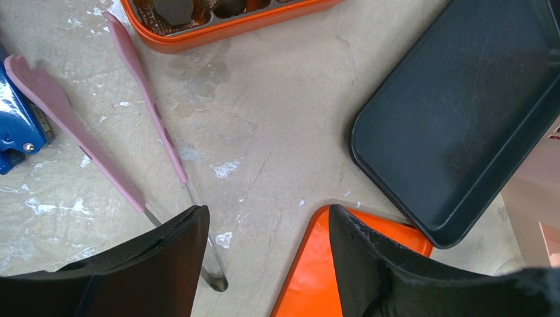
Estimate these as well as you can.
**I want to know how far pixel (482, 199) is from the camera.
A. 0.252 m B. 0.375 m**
B

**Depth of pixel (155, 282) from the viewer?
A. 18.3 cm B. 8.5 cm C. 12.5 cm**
B

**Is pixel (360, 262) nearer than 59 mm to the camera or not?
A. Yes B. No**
B

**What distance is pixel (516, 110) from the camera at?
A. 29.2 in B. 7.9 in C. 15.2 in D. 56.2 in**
C

